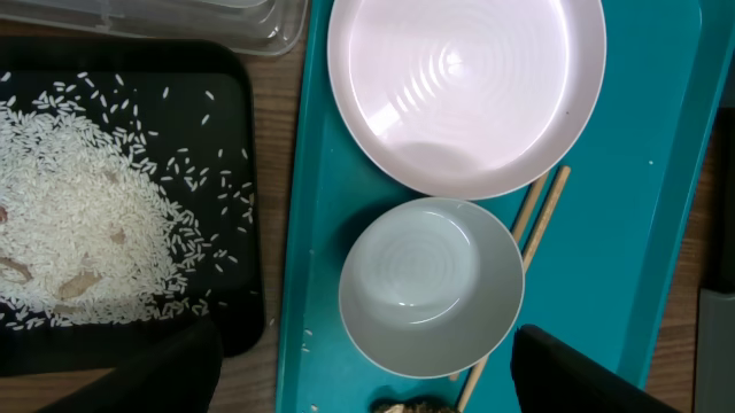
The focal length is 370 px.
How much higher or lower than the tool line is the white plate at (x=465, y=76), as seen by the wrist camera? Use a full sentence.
In the wrist view, the vertical jog that puts the tool tip in line with the white plate at (x=465, y=76) is 0.041m up.
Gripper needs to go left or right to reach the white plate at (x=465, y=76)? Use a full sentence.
With respect to the fingers, the white plate at (x=465, y=76) is located on the right.
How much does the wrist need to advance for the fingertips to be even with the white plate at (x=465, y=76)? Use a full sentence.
The axial distance from the jaws to the white plate at (x=465, y=76) is 0.198m.
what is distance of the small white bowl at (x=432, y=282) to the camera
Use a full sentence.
The small white bowl at (x=432, y=282) is at a depth of 0.277m.
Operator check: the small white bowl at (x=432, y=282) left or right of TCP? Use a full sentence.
To reach the small white bowl at (x=432, y=282), the hand has to go right.
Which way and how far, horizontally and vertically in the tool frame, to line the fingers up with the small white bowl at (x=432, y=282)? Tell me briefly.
Move 0.048m right and 0.100m down.
